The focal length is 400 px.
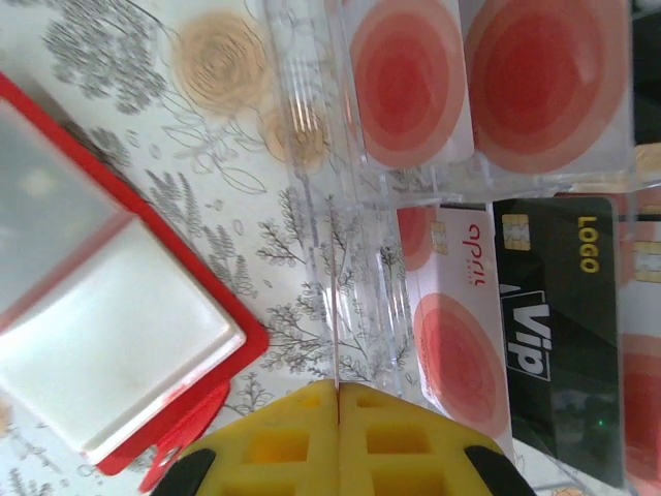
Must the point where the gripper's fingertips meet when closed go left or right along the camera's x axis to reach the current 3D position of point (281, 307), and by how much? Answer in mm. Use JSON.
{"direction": "left", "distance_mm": 26}

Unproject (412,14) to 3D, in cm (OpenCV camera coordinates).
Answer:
(2.1, -6.1, 10.5)

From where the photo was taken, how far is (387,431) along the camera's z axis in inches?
2.80

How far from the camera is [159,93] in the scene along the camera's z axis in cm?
17.0

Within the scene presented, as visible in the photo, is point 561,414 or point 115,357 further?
point 115,357

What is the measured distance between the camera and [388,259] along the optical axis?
0.192 m

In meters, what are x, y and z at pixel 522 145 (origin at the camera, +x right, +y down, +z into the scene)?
(0.049, -0.027, 0.105)

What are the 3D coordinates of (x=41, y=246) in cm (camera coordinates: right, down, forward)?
(-12.9, -0.1, 17.6)

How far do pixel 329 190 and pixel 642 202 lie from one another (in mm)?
116

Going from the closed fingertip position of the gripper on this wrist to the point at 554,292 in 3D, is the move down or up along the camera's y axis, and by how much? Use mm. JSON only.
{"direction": "up", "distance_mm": 22}

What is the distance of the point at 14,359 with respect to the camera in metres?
0.184

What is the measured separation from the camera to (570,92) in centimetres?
9.1

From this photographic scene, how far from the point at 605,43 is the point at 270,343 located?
0.548 ft

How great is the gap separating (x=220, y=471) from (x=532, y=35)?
0.352 ft

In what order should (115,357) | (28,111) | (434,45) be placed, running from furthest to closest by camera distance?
1. (115,357)
2. (28,111)
3. (434,45)

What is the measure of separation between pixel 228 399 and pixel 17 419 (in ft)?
0.327

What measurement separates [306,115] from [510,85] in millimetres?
97

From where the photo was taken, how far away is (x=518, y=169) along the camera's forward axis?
0.361ft

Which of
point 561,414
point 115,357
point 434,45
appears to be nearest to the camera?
point 434,45

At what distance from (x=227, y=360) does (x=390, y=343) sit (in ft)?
0.259

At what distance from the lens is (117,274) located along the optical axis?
0.181 metres

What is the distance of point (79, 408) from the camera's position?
0.629 feet

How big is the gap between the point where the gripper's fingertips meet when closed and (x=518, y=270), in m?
0.069

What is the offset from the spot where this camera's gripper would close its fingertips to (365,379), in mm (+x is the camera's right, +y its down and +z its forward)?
(15, 31, 109)

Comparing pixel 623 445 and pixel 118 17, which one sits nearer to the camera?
pixel 623 445

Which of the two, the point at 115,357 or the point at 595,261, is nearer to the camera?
the point at 595,261

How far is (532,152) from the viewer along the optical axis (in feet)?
0.340
